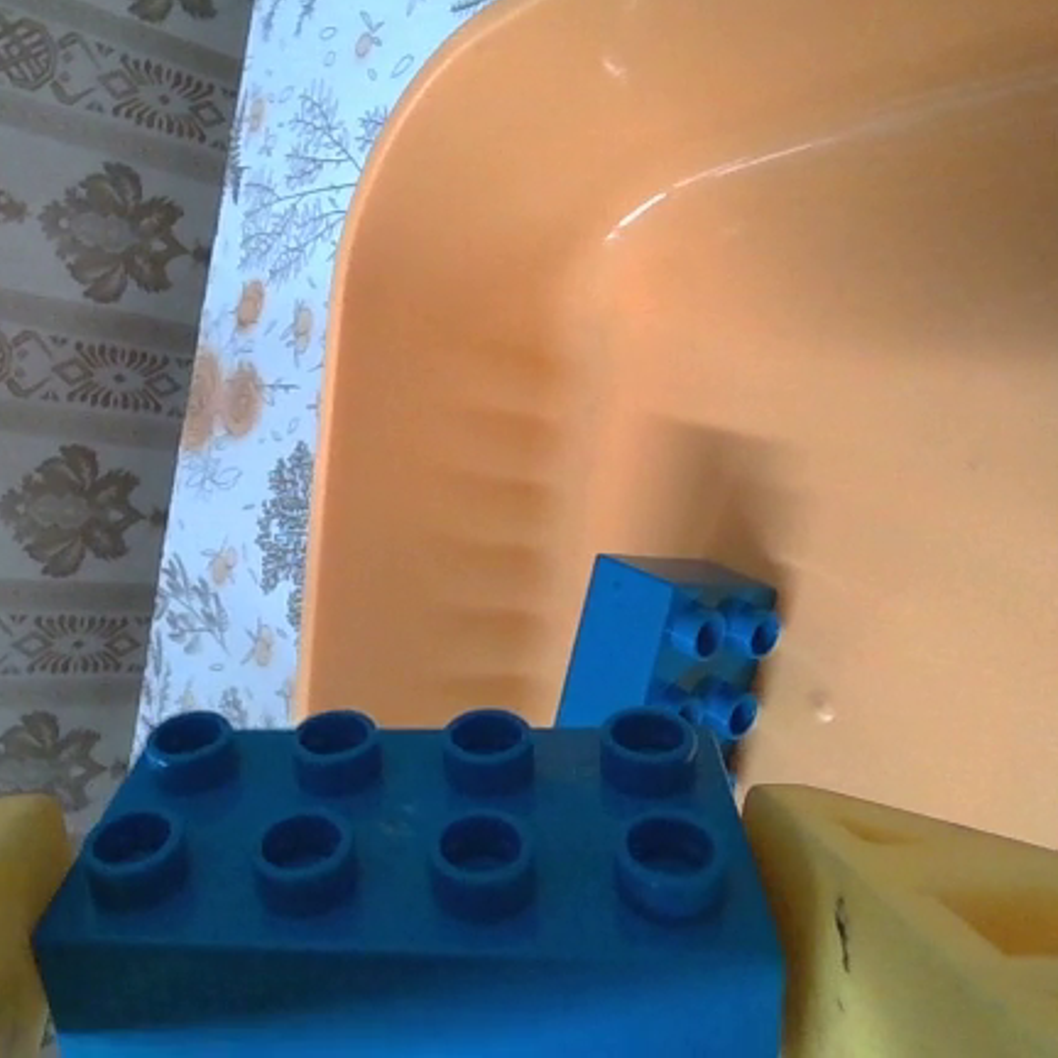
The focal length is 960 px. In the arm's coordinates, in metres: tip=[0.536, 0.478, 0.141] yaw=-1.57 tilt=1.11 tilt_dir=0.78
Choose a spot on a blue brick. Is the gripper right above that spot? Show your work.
Blue brick: at (397, 863)
Spot straight below the gripper: (403, 833)
Gap right in the image ≈ 0.007 m
Gap up in the image ≈ -0.002 m
Image right, in the arm's axes = (cos(yaw), sin(yaw)) = (cos(-1.57), sin(-1.57)) = (0.001, -1.000)
Image up, in the arm's axes = (-sin(yaw), cos(yaw)) = (1.000, 0.001)
Move = gap right * image right + gap up * image up = 0.007 * (0.001, -1.000) + (-0.002) * (1.000, 0.001) = (-0.002, -0.007) m
New position = tip + move = (0.536, 0.478) + (-0.002, -0.007) = (0.534, 0.471) m
Length of the move = sqrt((-0.002)^2 + (-0.007)^2) = 0.007 m
Lined up (within 0.02 m)? 0.007 < 0.02, so yes
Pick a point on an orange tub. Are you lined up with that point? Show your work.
Orange tub: at (875, 324)
Spot straight below the gripper: (403, 833)
Gap right in the image ≈ 0.001 m
Gap up in the image ≈ 0.078 m
Image right, in the arm's axes = (cos(yaw), sin(yaw)) = (cos(-1.57), sin(-1.57)) = (0.001, -1.000)
Image up, in the arm's axes = (-sin(yaw), cos(yaw)) = (1.000, 0.001)
Move = gap right * image right + gap up * image up = 0.001 * (0.001, -1.000) + 0.078 * (1.000, 0.001) = (0.078, -0.001) m
New position = tip + move = (0.536, 0.478) + (0.078, -0.001) = (0.614, 0.477) m
Length of the move = sqrt(0.078^2 + (-0.001)^2) = 0.078 m
Lined up (within 0.02 m)? 0.078 >= 0.02, so no
